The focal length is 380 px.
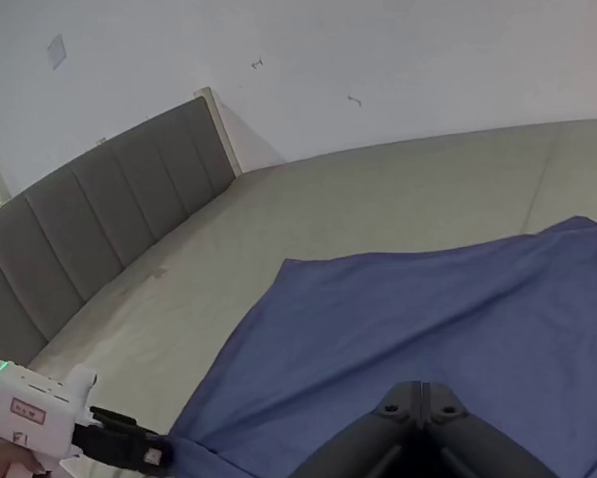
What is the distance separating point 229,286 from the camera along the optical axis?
0.738 m

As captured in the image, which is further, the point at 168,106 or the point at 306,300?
the point at 168,106

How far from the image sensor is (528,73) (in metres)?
0.871

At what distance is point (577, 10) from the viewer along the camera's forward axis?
0.698 metres

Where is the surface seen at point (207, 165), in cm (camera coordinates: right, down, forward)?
(-35.7, -27.3, 142.3)

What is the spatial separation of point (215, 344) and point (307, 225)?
0.355 meters

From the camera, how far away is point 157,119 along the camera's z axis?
4.061ft

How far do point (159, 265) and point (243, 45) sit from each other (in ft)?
2.720

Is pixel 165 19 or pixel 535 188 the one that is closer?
pixel 535 188

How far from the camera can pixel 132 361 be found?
64.2cm

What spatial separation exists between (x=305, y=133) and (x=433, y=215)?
0.801 meters

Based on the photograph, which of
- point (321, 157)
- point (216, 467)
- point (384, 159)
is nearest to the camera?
point (216, 467)

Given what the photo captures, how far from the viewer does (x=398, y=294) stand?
0.515 meters

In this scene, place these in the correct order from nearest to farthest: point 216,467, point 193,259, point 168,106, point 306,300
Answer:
point 216,467 → point 306,300 → point 193,259 → point 168,106

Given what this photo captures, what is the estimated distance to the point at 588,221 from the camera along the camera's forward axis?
1.453ft

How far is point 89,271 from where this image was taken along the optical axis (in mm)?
1013

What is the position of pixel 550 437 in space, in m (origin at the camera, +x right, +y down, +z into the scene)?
(0.207, 0.182, 0.246)

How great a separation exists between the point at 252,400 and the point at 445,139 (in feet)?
2.998

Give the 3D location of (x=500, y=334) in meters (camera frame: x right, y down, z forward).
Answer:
(0.224, 0.112, 0.373)

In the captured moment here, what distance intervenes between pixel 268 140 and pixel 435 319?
1.158 meters

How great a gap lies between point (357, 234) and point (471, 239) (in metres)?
0.233

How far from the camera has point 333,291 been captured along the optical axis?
0.584 meters
